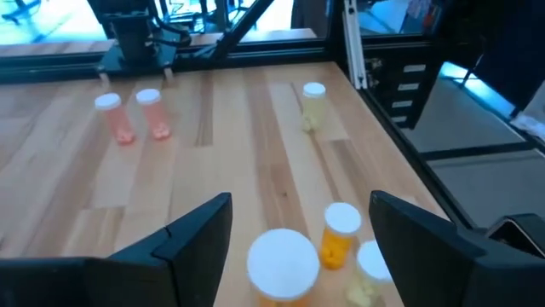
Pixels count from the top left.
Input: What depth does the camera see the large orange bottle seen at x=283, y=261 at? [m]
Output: 0.17
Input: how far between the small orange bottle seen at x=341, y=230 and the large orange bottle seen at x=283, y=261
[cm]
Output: 5
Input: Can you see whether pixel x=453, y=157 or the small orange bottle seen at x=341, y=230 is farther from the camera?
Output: pixel x=453, y=157
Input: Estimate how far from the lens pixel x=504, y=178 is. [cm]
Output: 149
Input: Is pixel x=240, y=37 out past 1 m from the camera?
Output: No
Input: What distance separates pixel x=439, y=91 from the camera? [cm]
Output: 216
